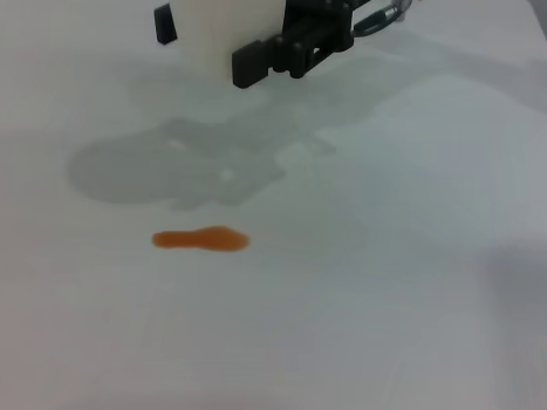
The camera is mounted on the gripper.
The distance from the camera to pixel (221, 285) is 356 millimeters.
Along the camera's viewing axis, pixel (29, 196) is 394 millimeters out.
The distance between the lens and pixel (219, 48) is 337 millimeters.
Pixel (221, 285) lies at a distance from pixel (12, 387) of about 109 millimeters.
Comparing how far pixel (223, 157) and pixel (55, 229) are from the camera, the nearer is pixel (55, 229).
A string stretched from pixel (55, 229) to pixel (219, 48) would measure 130 millimeters.
